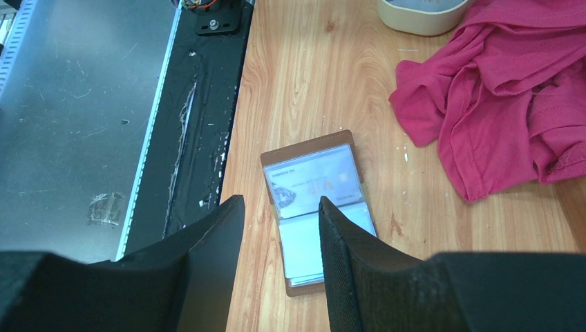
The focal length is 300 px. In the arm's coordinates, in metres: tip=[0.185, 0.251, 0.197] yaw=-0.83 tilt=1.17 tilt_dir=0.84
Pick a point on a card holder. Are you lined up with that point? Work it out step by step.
Card holder: pixel (283, 160)
Going straight down, the gripper lands at: (322, 231)
Offset right in the image ≈ -0.036 m
Offset up in the image ≈ 0.071 m
Image right, in the arm's axes = (cos(yaw), sin(yaw)) = (cos(-0.83), sin(-0.83)) = (0.675, -0.738)
Image up, in the arm's axes = (-sin(yaw), cos(yaw)) = (0.738, 0.675)
Move = offset right * image right + offset up * image up = -0.036 * (0.675, -0.738) + 0.071 * (0.738, 0.675) = (0.028, 0.074) m
Goal = tip + move = (0.185, 0.251) + (0.028, 0.074) = (0.213, 0.325) m
Distance to move = sqrt(0.028^2 + 0.074^2) = 0.079 m
Lined up (within 0.02 m)? 0.079 >= 0.02, so no
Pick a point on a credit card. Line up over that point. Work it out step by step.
Credit card: pixel (316, 176)
Going straight down, the gripper lands at: (322, 231)
Offset right in the image ≈ -0.002 m
Offset up in the image ≈ 0.054 m
Image right, in the arm's axes = (cos(yaw), sin(yaw)) = (cos(-0.83), sin(-0.83)) = (0.675, -0.738)
Image up, in the arm's axes = (-sin(yaw), cos(yaw)) = (0.738, 0.675)
Move = offset right * image right + offset up * image up = -0.002 * (0.675, -0.738) + 0.054 * (0.738, 0.675) = (0.039, 0.038) m
Goal = tip + move = (0.185, 0.251) + (0.039, 0.038) = (0.224, 0.289) m
Distance to move = sqrt(0.039^2 + 0.038^2) = 0.054 m
Lined up to begin with (within 0.02 m)? 0.054 >= 0.02, so no
